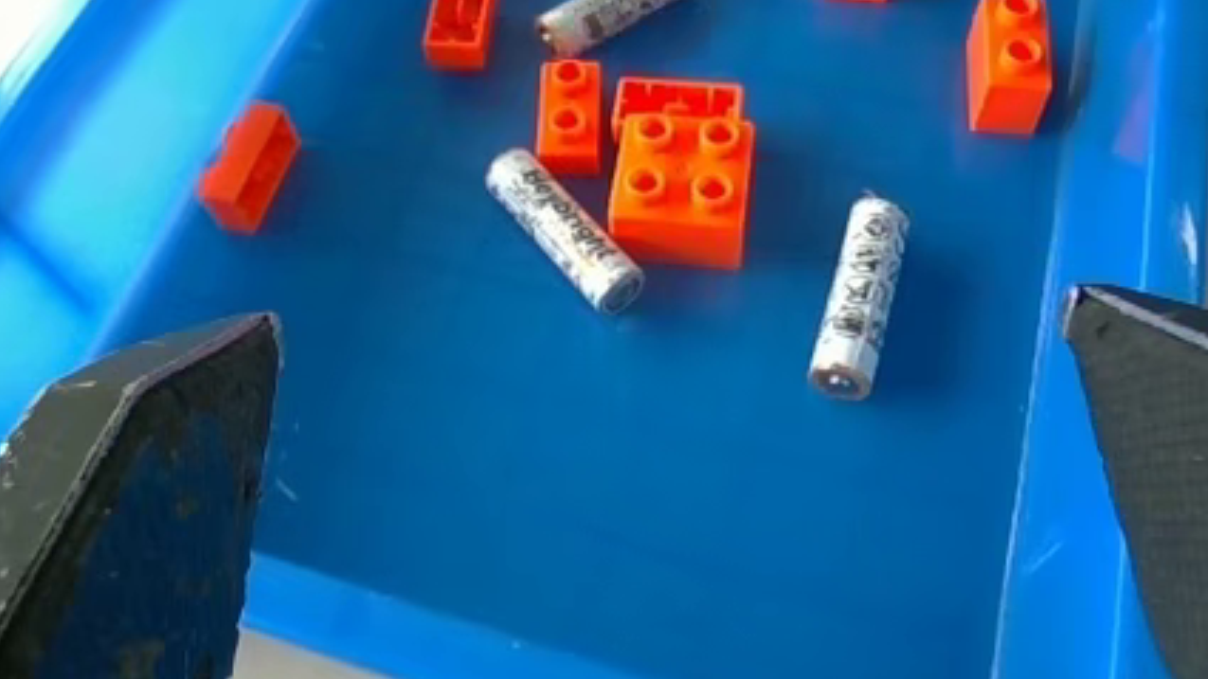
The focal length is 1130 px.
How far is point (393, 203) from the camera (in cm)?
27.7
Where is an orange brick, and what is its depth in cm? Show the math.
Pixel: (1007, 46)
Edges: (967, 62), (1050, 62)
Size in the image = 1050 − 967 = 83 px
True size ≈ 1.8 cm
Distance = focal length × true size / size in the image = 1130 × 1.8 / 83 = 24.5 cm
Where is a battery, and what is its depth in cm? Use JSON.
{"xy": [527, 188], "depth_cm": 26.2}
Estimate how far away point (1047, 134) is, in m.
0.27
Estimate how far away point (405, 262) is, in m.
0.27
